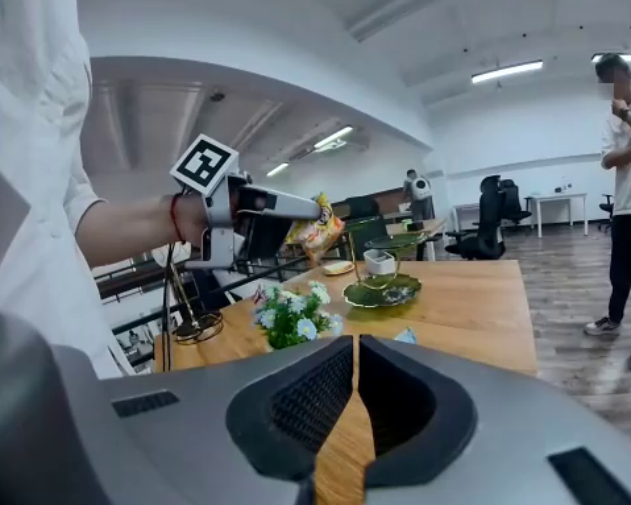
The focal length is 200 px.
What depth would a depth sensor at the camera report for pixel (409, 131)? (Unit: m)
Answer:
2.74 m
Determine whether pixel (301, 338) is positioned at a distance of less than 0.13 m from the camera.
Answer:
no
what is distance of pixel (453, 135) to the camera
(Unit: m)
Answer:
3.33 m
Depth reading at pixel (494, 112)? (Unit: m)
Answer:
2.51 m
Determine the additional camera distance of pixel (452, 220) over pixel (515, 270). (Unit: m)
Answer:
3.49 m
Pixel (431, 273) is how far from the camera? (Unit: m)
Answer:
0.67 m
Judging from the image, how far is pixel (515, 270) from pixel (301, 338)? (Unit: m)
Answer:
0.70 m
